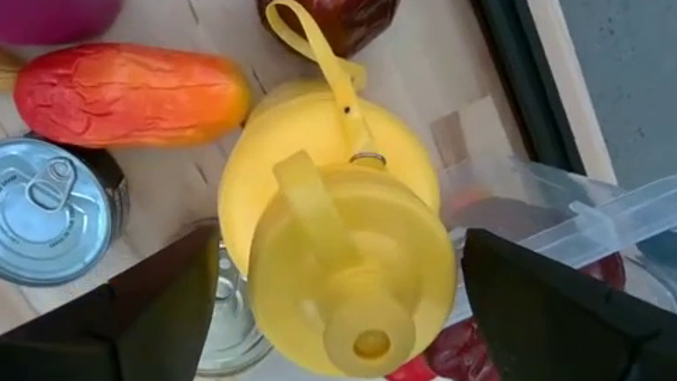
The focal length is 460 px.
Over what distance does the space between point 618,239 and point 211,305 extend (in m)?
0.12

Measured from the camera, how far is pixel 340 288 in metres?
0.09

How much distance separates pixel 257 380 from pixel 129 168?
16.8 cm

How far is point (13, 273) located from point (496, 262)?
259mm

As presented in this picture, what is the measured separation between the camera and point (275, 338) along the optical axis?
9.9cm

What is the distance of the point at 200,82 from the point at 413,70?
12.2 centimetres

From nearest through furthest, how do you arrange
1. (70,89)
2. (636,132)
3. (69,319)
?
(69,319) → (70,89) → (636,132)

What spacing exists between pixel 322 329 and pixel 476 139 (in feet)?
0.70

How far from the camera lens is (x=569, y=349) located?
7.4 centimetres

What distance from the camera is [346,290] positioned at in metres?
0.08

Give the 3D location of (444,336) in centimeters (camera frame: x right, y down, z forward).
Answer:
(4.4, 6.1, 19.9)

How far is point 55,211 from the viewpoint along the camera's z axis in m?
0.23

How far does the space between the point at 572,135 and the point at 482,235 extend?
19.8 centimetres

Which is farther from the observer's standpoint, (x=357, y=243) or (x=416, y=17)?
(x=416, y=17)

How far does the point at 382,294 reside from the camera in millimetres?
83

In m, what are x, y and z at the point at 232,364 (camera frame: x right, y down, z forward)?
(-0.060, 0.098, 0.257)

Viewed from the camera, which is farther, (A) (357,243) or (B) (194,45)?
(B) (194,45)

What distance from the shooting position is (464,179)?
0.901 feet

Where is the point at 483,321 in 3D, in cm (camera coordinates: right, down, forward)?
(3.0, 2.7, 9.9)

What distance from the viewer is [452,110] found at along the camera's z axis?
273mm

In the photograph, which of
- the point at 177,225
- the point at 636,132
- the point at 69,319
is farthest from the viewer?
the point at 636,132

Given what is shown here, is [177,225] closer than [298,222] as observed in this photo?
No

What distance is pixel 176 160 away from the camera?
26.3 cm
